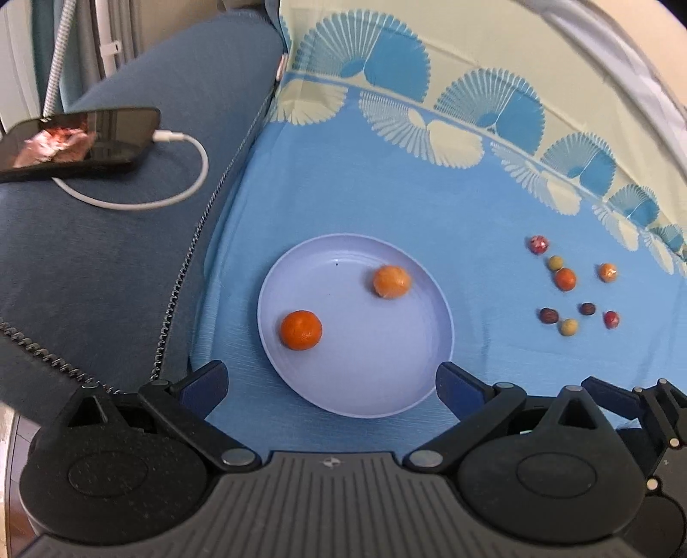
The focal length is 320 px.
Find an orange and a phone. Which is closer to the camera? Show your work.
Orange: at (301, 328), depth ≈ 27.9 cm
Phone: at (108, 140), depth ≈ 16.8 cm
Comparison: 16.8 < 27.9
Closer: phone
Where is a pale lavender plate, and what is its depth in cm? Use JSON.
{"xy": [375, 359], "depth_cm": 30.6}
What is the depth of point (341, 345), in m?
0.31
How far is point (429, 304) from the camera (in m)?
0.34
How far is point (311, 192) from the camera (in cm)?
41.3
